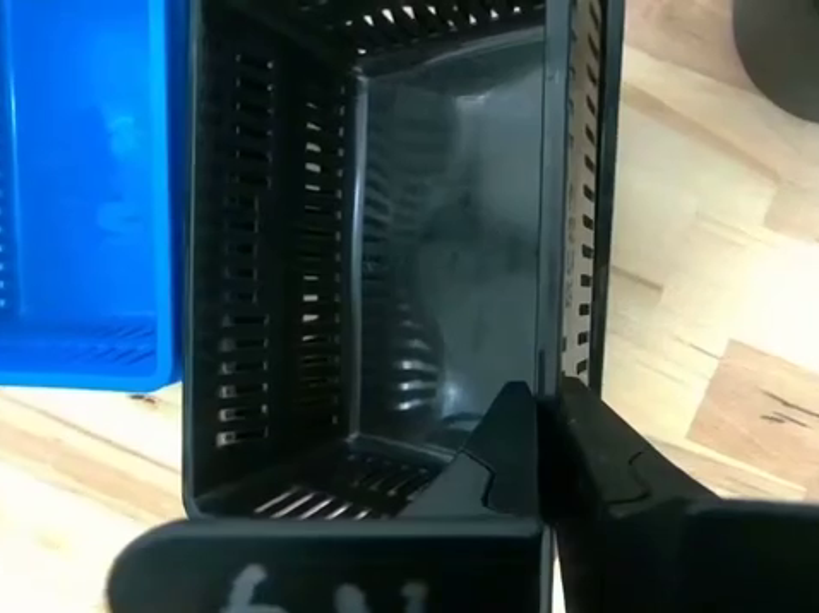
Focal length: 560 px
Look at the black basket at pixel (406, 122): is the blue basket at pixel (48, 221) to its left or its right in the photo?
left
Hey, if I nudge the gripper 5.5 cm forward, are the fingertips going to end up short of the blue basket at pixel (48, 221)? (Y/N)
Y
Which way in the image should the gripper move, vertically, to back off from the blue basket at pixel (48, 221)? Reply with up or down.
down
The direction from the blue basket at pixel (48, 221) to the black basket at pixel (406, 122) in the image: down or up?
up
